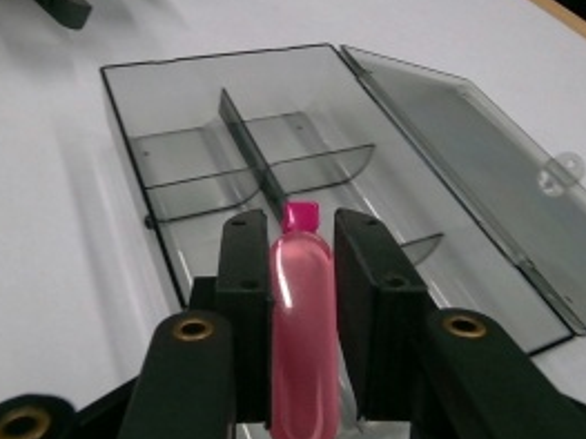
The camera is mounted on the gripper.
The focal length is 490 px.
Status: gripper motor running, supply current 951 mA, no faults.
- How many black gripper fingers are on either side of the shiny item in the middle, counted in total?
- Two
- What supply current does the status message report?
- The reported supply current is 951 mA.
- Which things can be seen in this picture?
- A shiny pink object held in a black gripper, and an open clear grey plastic box on a white surface.
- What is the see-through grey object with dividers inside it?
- A plastic compartment box
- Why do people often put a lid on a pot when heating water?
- A lid keeps heat and steam in, so the water boils sooner.
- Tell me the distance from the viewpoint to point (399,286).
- 0.078 m
